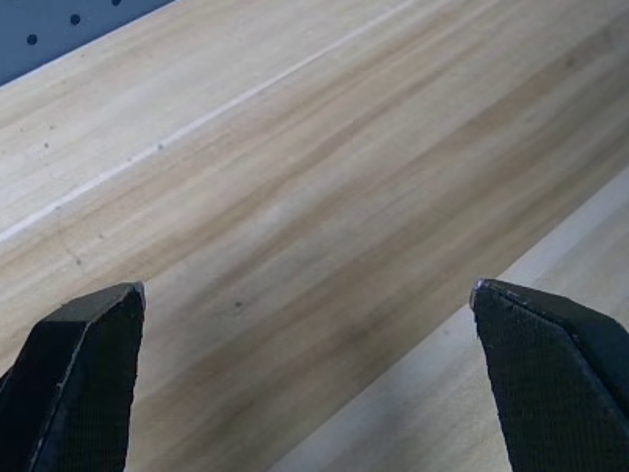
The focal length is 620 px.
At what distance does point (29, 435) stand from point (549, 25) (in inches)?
11.94

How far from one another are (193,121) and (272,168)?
0.048 m

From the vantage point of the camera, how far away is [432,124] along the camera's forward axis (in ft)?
0.857

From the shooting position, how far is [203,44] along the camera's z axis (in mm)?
308

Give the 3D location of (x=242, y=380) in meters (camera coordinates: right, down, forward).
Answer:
(-0.022, 0.044, 0.189)

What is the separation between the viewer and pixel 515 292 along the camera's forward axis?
10.0 centimetres

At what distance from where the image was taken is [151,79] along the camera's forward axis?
0.954ft

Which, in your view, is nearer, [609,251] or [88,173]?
[609,251]

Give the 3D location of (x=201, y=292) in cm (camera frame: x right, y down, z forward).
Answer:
(-3.9, 1.9, 21.0)

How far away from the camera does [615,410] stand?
0.229ft

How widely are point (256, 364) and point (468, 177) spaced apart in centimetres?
10.9

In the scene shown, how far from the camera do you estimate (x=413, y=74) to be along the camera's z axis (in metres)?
0.283

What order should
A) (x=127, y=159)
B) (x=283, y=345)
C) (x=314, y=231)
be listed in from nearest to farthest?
(x=283, y=345), (x=314, y=231), (x=127, y=159)

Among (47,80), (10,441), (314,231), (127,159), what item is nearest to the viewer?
(10,441)

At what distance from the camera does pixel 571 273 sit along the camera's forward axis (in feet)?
0.698

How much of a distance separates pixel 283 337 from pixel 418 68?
0.150 meters

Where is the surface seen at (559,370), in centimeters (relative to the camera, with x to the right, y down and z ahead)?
(3.1, 1.7, 8.1)

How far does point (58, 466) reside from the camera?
0.207ft

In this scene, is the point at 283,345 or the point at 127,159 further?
the point at 127,159

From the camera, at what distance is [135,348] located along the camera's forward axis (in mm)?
101

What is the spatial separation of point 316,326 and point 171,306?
49 mm

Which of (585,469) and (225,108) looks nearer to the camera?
(585,469)

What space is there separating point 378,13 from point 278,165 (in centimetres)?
11.8
